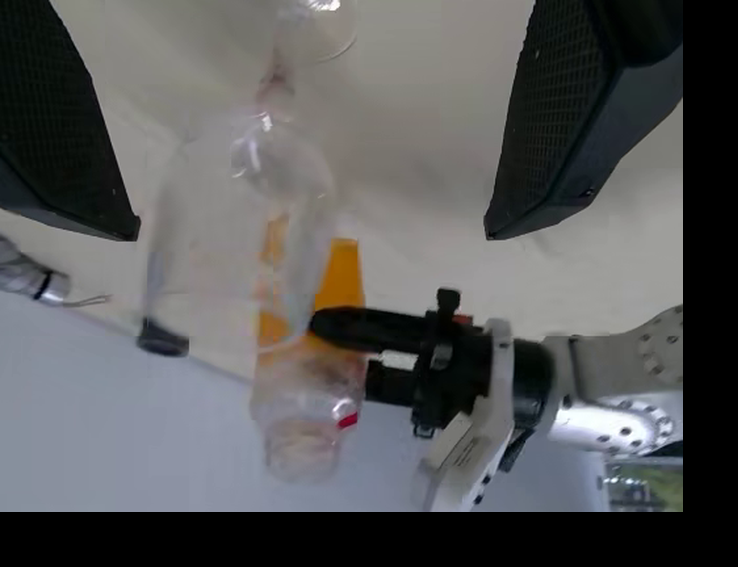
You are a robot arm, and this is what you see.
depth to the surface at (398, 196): 40 cm
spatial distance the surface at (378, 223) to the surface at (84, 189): 35 cm
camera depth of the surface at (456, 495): 25 cm
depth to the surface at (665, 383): 26 cm
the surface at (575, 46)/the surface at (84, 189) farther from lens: the surface at (84, 189)
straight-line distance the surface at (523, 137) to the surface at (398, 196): 32 cm
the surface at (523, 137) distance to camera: 8 cm
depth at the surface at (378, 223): 43 cm
